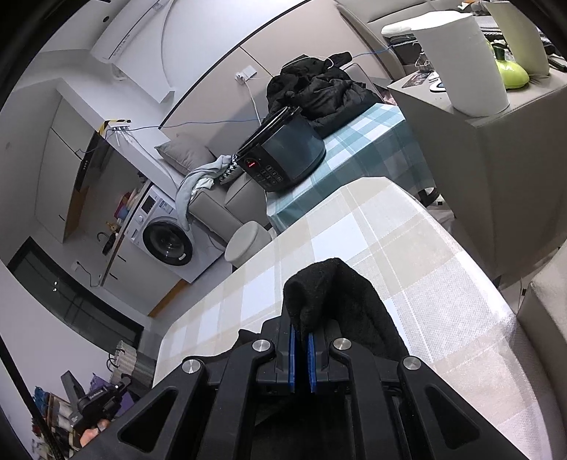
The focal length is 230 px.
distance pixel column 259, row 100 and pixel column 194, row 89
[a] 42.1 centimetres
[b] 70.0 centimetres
b
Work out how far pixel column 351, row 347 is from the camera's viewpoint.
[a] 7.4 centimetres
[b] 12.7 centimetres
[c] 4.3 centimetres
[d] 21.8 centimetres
a
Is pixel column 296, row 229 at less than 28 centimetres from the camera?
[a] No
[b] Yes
a
